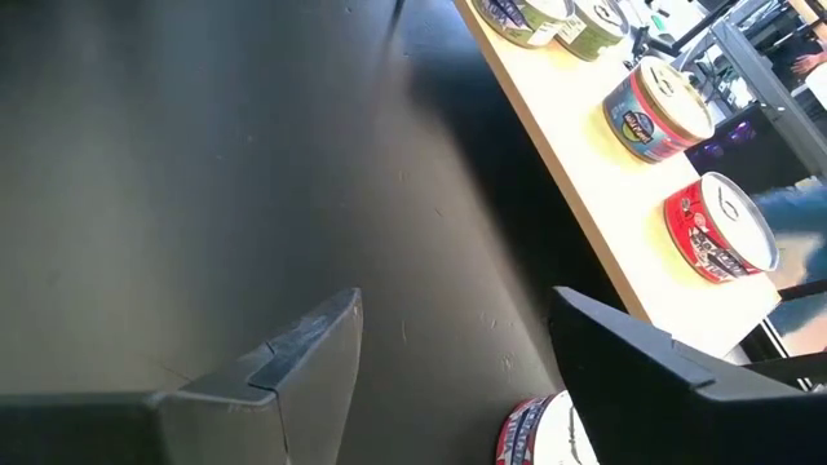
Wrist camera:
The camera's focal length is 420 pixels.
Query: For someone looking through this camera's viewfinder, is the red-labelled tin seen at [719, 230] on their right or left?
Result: right
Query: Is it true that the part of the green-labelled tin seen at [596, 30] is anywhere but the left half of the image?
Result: yes
